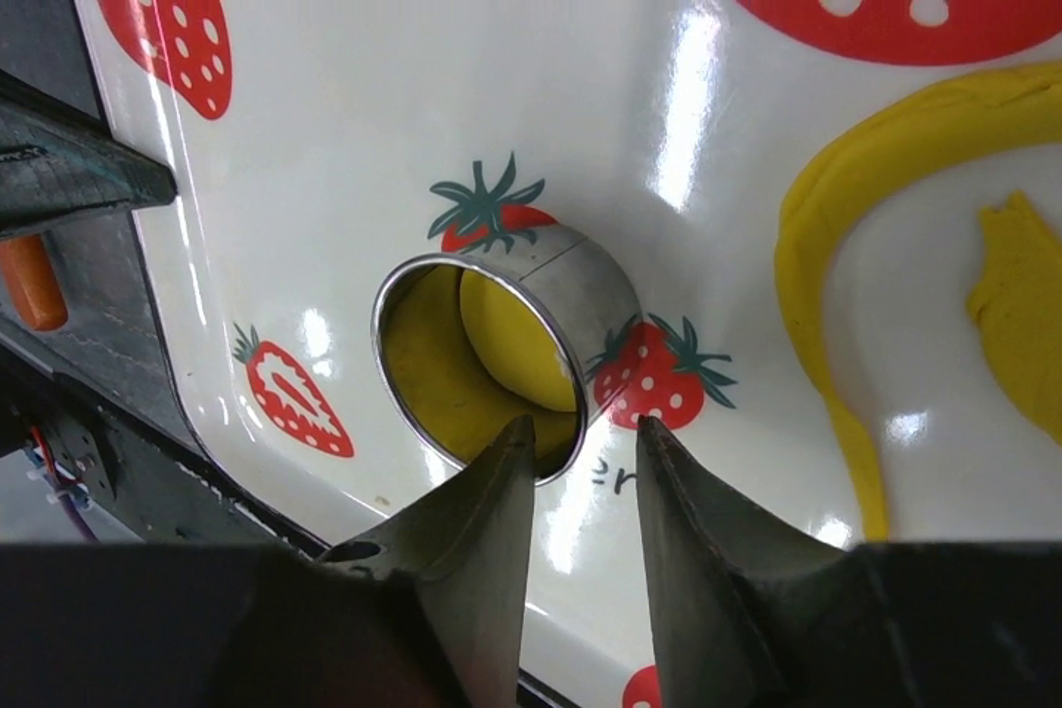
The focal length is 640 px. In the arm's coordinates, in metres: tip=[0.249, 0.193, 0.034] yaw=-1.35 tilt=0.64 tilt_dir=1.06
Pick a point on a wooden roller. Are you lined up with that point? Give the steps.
Wooden roller: pixel (22, 261)
Where the gripper would land if lowered straight down: (605, 410)
Offset right in the picture ~ -0.318 m
Offset up in the picture ~ -0.013 m, ignoring height (the point only appears above the landing spot because of the viewpoint)
Picture right, in the arm's axes = (cos(yaw), sin(yaw)) = (cos(-1.35), sin(-1.35)) = (0.219, -0.976)
Picture up, in the arm's axes = (-sin(yaw), cos(yaw)) = (0.976, 0.219)
Move = offset right * picture right + offset up * picture up = -0.318 * (0.219, -0.976) + (-0.013) * (0.976, 0.219) = (-0.082, 0.308) m
New position = tip + move = (0.249, 0.193) + (-0.082, 0.308) = (0.167, 0.501) m
Length of the move = sqrt((-0.082)**2 + 0.308**2) = 0.319 m
Lined up (within 0.02 m)? 0.319 >= 0.02, so no
